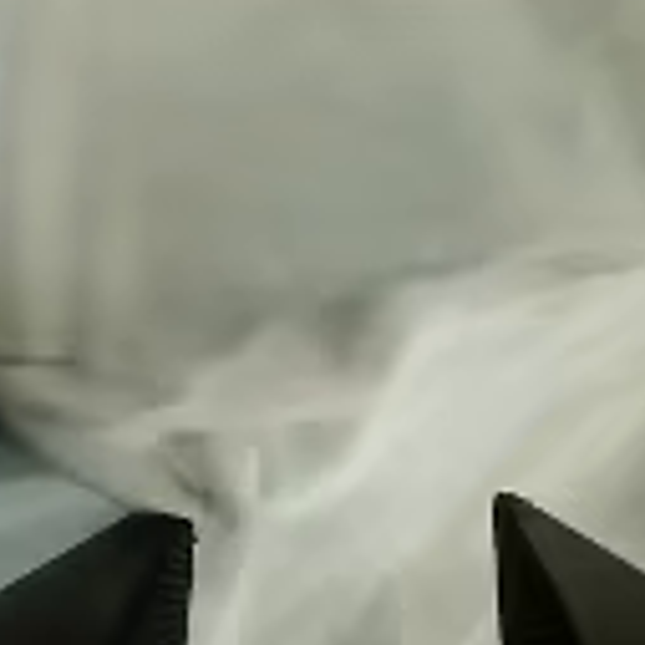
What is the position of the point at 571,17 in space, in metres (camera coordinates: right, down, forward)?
(0.027, -0.033, 0.134)

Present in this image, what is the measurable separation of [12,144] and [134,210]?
0.055 feet

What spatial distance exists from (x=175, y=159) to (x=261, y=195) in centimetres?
1.3

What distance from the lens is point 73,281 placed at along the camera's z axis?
126mm

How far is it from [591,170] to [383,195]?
34mm

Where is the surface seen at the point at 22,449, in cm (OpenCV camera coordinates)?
(-3.5, 1.5, 14.2)

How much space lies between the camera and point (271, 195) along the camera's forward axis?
5.15 inches

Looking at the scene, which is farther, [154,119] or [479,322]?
[479,322]

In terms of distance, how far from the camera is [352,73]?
0.123 meters

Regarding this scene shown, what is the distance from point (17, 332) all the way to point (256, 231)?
2.8 cm

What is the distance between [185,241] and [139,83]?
0.93 inches

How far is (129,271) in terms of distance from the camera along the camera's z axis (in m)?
0.129

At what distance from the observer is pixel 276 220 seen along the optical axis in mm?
135

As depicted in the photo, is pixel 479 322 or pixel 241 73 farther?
pixel 479 322

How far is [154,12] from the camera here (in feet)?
0.345

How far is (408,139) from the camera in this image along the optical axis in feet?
0.444

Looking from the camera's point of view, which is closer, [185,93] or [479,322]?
[185,93]

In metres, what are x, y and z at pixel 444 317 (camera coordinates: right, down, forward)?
(0.017, -0.001, 0.166)

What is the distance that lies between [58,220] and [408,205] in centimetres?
4.5

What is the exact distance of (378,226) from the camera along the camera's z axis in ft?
0.475

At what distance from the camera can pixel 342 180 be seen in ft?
0.443
